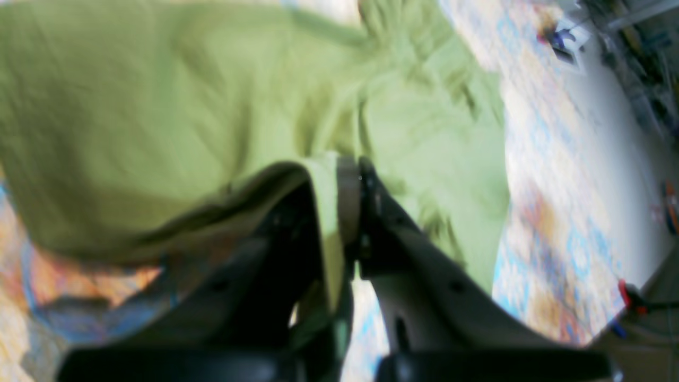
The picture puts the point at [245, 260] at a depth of 7.1 cm.
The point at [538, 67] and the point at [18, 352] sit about 94.7 cm from each other.
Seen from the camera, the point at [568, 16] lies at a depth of 85.3 cm.
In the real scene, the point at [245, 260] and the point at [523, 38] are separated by 87.1 cm, point to point.
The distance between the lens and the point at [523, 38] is 69.7 cm.
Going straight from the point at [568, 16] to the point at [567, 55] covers 14.6 cm.
